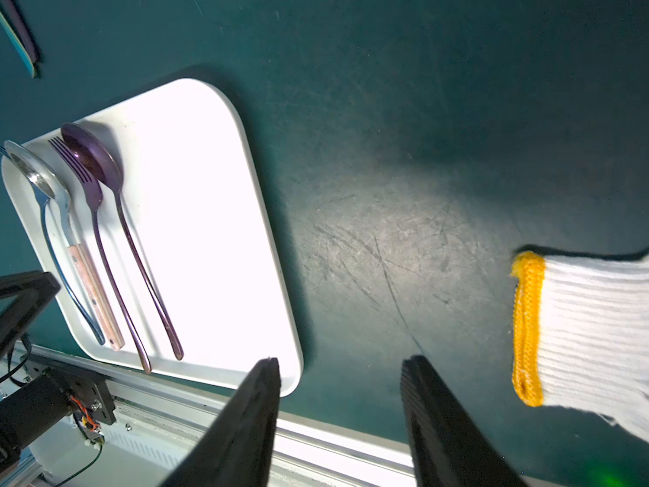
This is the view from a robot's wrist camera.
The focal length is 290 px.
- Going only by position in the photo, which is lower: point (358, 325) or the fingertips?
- The fingertips.
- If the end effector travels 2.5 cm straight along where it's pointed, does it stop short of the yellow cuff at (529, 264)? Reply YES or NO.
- YES.
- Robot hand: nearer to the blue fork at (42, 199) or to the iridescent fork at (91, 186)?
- The iridescent fork.
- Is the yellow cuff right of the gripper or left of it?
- Right.
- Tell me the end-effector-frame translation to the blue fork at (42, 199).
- 30.2 cm to the left; 2.5 cm down; 20.8 cm forward.
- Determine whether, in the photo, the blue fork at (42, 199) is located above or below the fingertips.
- Above.
